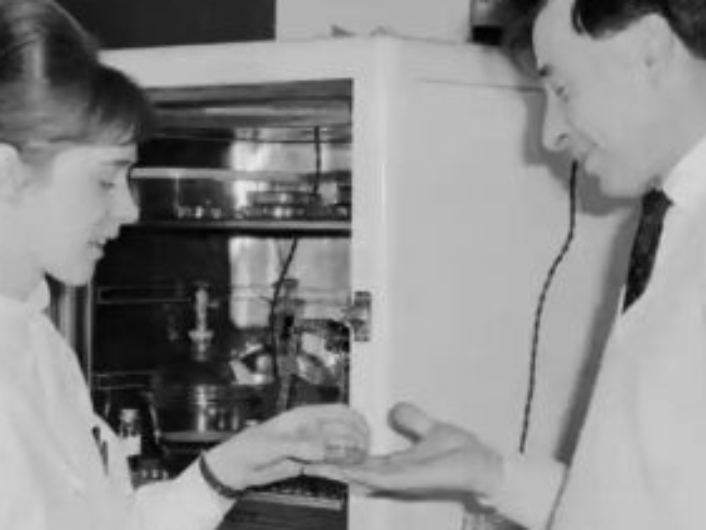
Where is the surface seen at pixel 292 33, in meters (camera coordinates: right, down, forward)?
(-0.10, -0.39, 3.49)

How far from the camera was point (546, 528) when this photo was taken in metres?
2.05

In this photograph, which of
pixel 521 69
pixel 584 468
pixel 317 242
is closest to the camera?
pixel 584 468

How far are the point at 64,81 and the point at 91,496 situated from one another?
1.26ft

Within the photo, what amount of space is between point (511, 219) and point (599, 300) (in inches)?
6.8

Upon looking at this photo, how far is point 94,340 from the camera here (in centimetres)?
273

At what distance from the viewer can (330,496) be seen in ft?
8.34

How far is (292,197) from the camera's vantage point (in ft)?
9.27

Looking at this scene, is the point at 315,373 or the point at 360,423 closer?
the point at 360,423

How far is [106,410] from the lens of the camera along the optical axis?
109 inches

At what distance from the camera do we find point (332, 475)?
2.10 m

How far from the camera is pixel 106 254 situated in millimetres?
2756

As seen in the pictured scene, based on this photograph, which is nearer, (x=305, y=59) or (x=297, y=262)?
(x=305, y=59)

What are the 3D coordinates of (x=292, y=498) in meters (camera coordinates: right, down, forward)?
(-0.07, 0.29, 2.54)

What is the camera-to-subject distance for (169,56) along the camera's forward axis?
8.31ft

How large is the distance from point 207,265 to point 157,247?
0.11 m

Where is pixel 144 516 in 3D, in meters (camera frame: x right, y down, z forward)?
(-0.20, 0.25, 2.03)

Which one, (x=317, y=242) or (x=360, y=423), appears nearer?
(x=360, y=423)

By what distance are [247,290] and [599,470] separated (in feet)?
4.34

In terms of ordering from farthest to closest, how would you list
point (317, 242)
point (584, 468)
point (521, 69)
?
point (317, 242), point (521, 69), point (584, 468)

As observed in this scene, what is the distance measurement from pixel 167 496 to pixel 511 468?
34 centimetres

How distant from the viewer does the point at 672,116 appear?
173cm

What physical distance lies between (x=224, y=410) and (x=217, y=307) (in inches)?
6.6
